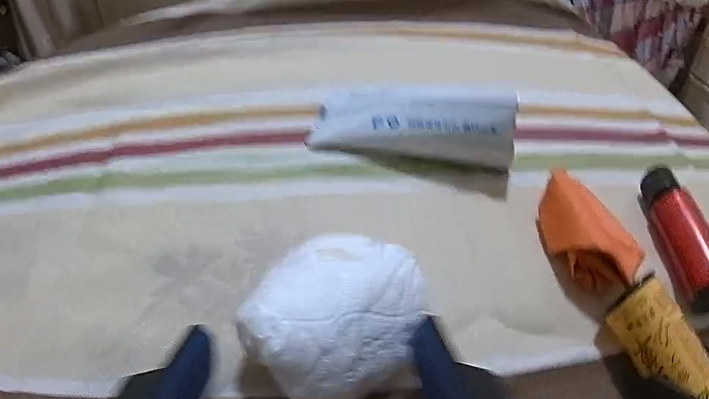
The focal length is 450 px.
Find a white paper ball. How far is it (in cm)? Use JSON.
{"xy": [331, 321], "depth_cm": 10.7}
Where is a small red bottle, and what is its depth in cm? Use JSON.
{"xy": [661, 195], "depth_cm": 15.2}
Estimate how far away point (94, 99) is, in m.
0.24
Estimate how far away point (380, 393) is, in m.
0.12
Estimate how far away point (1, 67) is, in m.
1.31
